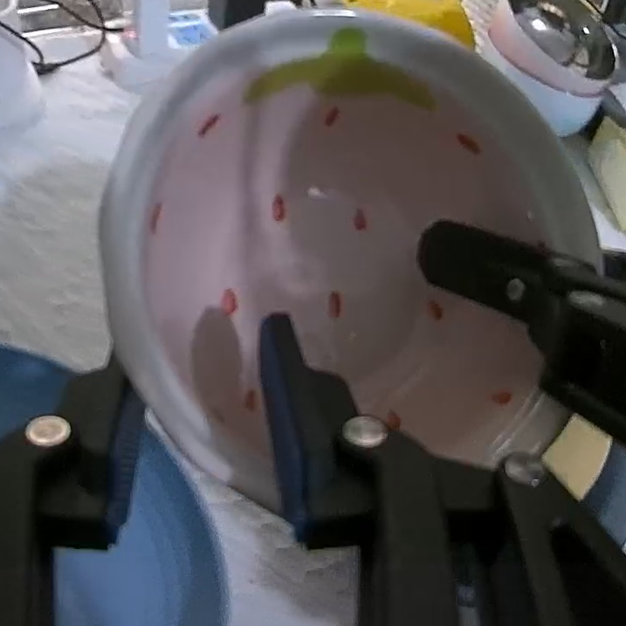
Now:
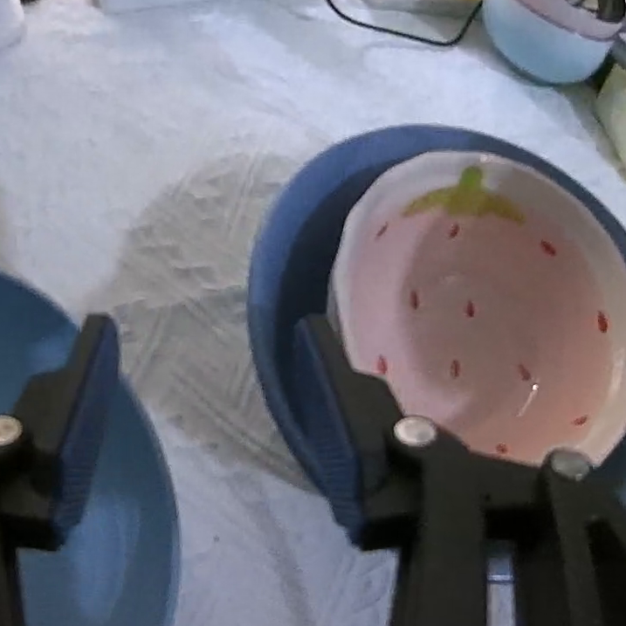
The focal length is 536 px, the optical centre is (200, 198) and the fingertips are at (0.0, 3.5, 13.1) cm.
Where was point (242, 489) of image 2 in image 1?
[274, 538]
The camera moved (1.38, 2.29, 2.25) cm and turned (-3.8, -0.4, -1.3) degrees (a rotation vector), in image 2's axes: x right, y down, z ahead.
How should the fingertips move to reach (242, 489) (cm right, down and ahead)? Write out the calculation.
Match in image 1: (274, 538)
Lens distortion: too large to triangulate
Depth ~ 17.9 cm
Right of the camera ~ 1.6 cm
Down from the camera ~ 10.9 cm
Offset = (right, down, depth) - fingertips = (1.6, 10.9, 17.9) - (0.0, 3.5, 13.1) = (1.6, 7.4, 4.8) cm
Between the fingers? no
